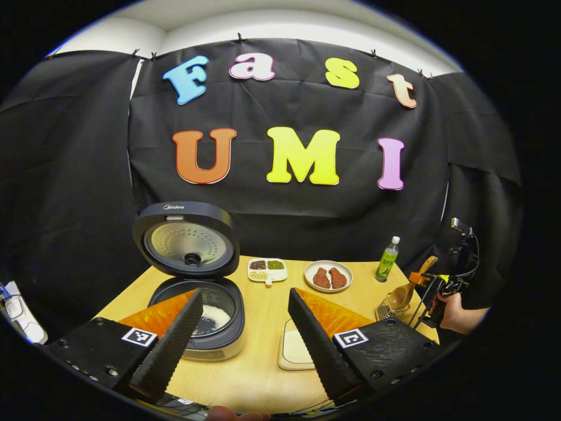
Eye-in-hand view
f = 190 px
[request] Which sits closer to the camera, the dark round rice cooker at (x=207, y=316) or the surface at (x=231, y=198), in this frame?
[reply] I'd say the dark round rice cooker at (x=207, y=316).
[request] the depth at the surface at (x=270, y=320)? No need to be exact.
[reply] Somewhere near 435 mm.
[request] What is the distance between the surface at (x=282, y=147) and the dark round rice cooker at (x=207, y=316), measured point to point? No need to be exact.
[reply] I'd say 767 mm.
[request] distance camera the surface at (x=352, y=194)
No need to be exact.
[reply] About 841 mm.
